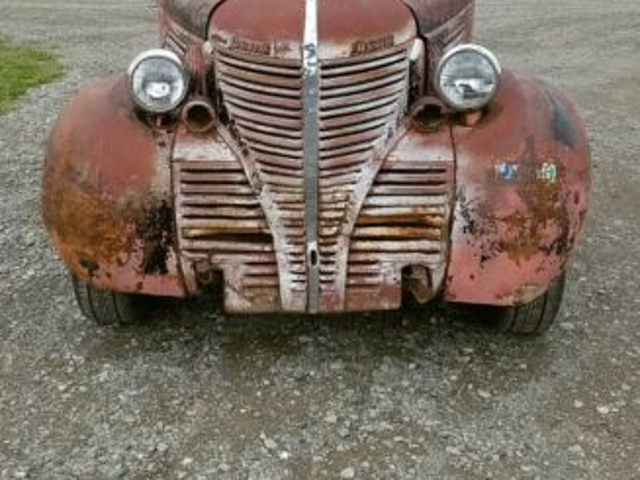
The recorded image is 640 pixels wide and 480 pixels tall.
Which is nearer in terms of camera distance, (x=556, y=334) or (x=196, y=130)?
(x=196, y=130)

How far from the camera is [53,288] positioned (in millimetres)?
4354

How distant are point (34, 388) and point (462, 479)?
160 centimetres

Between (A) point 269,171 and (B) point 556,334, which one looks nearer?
(A) point 269,171

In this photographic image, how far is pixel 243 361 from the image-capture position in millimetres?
3678

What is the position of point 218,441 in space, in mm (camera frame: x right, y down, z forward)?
(-344, 675, 3187)

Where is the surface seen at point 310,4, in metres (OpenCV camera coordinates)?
(-0.03, -0.84, 3.31)

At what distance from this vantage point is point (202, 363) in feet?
12.0

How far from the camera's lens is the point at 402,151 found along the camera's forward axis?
3316 millimetres

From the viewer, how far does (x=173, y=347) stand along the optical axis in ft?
12.4

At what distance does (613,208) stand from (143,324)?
295cm

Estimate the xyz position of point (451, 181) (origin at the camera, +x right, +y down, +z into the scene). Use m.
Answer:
(0.46, -0.21, 3.30)

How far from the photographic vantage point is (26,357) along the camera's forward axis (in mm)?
3735

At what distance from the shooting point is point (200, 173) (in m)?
3.33

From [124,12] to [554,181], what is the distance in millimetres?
12143

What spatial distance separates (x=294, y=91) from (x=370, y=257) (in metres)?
0.65

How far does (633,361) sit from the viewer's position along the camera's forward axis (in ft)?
12.4

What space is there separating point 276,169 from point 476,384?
1.10 metres

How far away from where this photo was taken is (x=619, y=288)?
4434 mm

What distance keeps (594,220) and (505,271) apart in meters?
2.15
